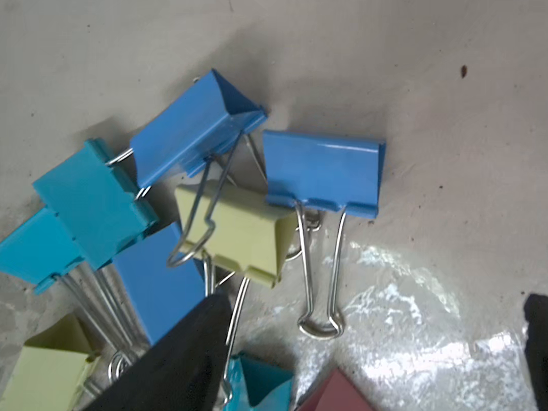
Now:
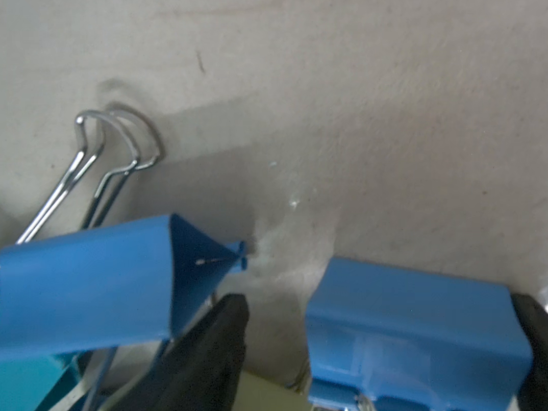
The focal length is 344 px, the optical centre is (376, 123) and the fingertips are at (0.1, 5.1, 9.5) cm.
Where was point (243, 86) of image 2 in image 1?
[255, 17]
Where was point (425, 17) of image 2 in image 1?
out of view
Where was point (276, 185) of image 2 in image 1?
[276, 75]
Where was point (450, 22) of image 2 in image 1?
out of view
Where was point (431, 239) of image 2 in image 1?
[368, 97]
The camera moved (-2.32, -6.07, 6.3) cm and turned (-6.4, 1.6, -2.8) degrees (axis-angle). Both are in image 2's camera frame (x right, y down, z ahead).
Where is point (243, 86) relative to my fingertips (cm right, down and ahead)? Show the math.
Match in image 1: (255, 17)
Lens distortion: small, but non-square pixels can throw off triangulation
Estimated depth ≈ 9.9 cm
Right of the camera = (x - centre x) · depth / focal length = (243 - 376) · 9.9 / 344 = -3.8 cm
Down from the camera = (y - centre y) · depth / focal length = (86 - 123) · 9.9 / 344 = -1.1 cm
Offset = (right, down, depth) - fingertips = (-3.8, -1.1, 9.9) - (0.1, 5.1, 9.5) = (-3.9, -6.2, 0.4) cm
Is that point where the fingertips would close? no
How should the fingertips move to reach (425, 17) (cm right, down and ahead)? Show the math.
Match in image 1: out of view, so can't triangulate
Estimated depth ≈ 9.0 cm
Right of the camera ≈ 1.3 cm
Down from the camera ≈ -2.6 cm
Offset = (right, down, depth) - fingertips = (1.3, -2.6, 9.0) - (0.1, 5.1, 9.5) = (1.2, -7.7, -0.5) cm
Is that point where the fingertips would close? no
